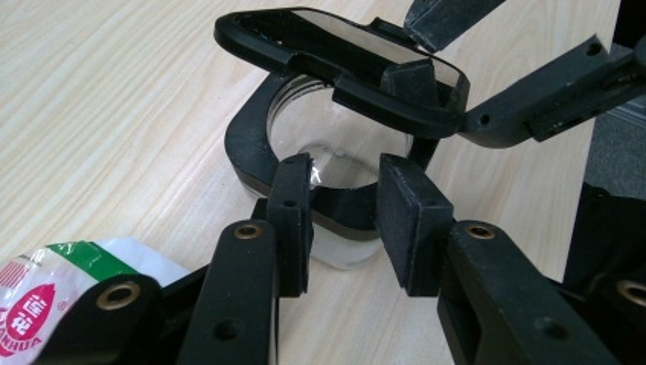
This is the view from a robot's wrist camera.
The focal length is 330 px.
Find the depth of the jar at 335,152. Round it. -> 0.22 m or so.
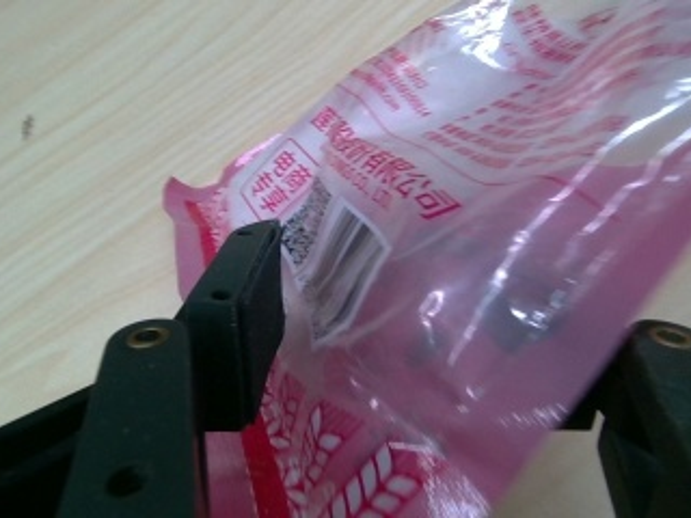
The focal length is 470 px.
Find the depth of point 72,152. Round it. -> 0.22 m or so.
